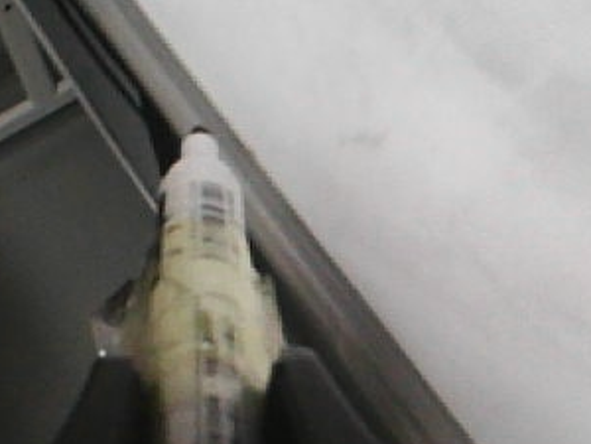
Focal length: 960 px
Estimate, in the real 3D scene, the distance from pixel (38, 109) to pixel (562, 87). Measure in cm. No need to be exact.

Around 107 cm.

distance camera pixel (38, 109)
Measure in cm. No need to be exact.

That's 124 cm.

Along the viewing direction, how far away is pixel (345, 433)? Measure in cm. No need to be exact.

Its depth is about 9 cm.

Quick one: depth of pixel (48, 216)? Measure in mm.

Roughly 1255 mm from the viewpoint.

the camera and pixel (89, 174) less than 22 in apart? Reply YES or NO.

NO

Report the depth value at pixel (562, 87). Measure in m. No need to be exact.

Roughly 0.26 m.

